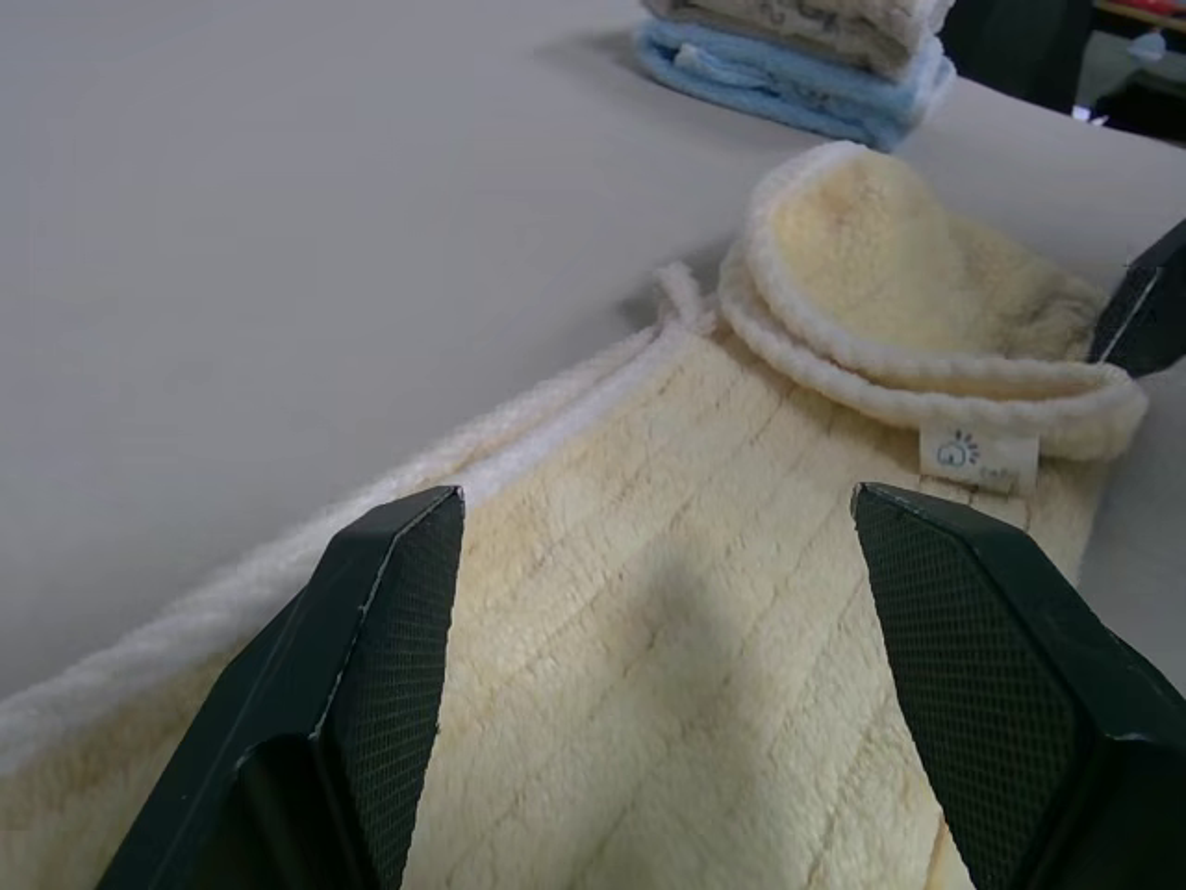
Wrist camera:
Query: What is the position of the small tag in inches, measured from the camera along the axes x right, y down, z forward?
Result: (3.4, 0.1, 6.5)
